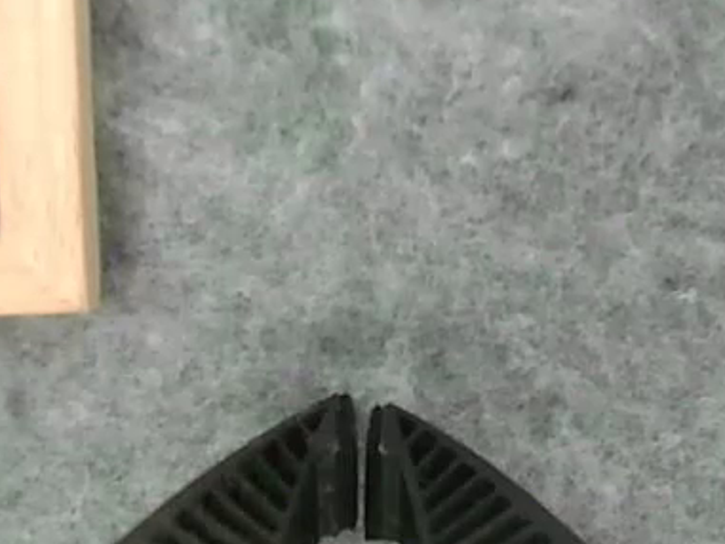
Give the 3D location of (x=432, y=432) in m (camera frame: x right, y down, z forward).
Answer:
(0.009, 0.021, 0.114)

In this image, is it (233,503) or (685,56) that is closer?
(233,503)

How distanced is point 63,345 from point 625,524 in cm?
8.6

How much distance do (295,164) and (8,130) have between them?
1.43 inches

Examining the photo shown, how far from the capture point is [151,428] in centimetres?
12.1

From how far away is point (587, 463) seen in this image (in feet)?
0.424

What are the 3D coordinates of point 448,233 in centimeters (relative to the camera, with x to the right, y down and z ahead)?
(1.2, -0.6, 12.3)

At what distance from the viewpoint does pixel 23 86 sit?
111 mm

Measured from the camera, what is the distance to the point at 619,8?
0.402 ft

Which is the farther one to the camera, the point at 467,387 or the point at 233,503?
the point at 467,387

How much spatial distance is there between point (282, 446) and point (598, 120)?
64 millimetres

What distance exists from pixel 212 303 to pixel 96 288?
1.5cm

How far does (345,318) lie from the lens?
0.122 meters

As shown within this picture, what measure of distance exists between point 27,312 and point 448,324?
0.185ft

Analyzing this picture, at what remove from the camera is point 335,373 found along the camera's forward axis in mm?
123

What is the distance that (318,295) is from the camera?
12.1cm

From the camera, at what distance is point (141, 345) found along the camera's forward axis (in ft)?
0.391

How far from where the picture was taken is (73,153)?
112mm

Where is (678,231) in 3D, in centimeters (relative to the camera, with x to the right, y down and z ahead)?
(4.7, -0.6, 12.7)
